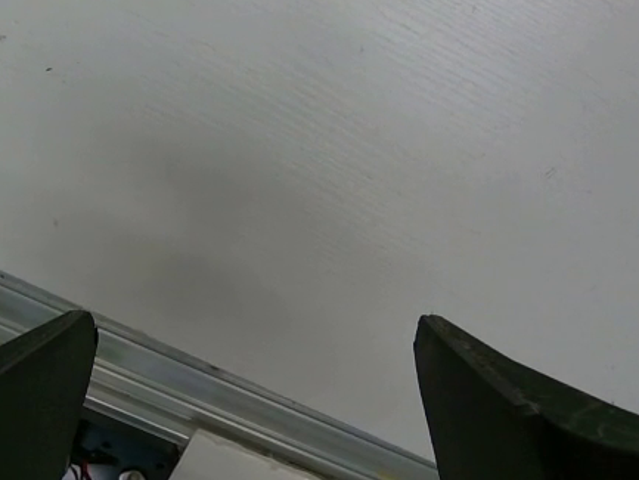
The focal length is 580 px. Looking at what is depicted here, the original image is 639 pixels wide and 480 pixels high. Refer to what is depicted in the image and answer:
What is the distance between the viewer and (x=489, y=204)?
33.0cm

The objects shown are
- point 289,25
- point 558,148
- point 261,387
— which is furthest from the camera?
point 261,387

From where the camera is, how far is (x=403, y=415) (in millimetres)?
384

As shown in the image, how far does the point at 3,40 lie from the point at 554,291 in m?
0.34

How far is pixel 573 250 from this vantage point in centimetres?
34.0

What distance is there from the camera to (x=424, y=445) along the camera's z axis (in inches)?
15.47

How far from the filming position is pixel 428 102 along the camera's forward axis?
1.012ft

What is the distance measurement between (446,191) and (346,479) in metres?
0.22

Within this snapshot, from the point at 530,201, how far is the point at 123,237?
0.23 meters

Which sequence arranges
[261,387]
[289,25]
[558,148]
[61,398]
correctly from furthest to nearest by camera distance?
[261,387] > [558,148] > [289,25] > [61,398]

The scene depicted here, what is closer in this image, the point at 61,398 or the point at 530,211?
the point at 61,398

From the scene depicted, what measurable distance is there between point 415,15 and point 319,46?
0.05 meters

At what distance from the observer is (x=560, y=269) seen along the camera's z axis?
1.131 ft

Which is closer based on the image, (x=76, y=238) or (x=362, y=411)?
(x=76, y=238)

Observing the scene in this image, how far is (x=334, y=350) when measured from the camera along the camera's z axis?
365 mm

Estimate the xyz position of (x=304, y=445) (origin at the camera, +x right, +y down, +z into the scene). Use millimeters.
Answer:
(-10, 142, 395)

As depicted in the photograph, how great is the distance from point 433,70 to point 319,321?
0.16 m

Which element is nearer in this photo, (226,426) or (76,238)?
(76,238)

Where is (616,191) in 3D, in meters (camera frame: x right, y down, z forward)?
(0.160, -0.026, 0.328)

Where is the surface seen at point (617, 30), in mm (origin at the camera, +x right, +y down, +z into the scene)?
(145, -102, 297)

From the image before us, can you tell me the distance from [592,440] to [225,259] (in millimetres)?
285

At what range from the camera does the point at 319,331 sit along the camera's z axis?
36.0 centimetres

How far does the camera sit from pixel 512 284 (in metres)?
0.35
